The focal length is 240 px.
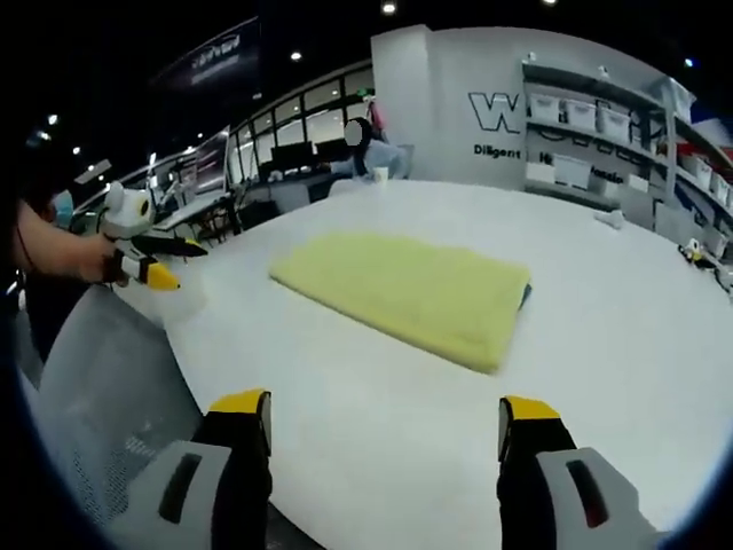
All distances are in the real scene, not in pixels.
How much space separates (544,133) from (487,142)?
0.666m

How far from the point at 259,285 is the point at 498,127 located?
270.9cm

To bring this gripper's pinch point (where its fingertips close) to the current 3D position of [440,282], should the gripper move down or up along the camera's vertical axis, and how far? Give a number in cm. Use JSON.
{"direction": "up", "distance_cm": 6.2}

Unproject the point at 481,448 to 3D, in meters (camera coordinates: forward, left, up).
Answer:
(0.134, -0.072, -0.115)

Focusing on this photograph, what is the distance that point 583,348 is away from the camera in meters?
0.186

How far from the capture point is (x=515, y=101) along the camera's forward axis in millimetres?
1638

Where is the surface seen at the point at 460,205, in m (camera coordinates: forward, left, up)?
(0.659, -0.240, 0.241)

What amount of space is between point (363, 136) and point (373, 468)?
2.140 meters

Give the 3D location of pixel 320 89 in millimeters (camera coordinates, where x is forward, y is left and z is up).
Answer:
(3180, 1065, 3539)

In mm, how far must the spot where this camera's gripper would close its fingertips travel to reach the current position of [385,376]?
79

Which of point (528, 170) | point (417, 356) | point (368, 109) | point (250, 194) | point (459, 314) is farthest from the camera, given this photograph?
point (250, 194)

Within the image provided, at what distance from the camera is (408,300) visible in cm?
28.9

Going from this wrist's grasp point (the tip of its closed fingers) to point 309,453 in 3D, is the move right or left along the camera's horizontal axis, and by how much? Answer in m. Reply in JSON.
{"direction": "left", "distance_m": 0.063}

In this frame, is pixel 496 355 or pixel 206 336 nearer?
pixel 496 355

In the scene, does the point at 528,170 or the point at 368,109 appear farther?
the point at 368,109

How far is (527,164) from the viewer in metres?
1.552

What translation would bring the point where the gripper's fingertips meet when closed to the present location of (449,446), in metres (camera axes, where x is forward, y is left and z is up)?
(0.013, -0.038, -0.057)

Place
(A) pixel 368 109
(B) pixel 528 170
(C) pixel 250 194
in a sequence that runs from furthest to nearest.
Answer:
(C) pixel 250 194
(A) pixel 368 109
(B) pixel 528 170

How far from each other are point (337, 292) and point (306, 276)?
74mm

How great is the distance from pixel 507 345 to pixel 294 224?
24.13 inches

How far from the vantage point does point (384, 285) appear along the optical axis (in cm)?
32.0

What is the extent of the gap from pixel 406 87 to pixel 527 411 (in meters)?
2.981

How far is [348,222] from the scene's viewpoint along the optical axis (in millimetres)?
589

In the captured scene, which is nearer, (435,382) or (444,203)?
(435,382)

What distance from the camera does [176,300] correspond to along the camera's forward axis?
350 mm

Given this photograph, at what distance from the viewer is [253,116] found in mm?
4233

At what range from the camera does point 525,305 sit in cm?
26.2
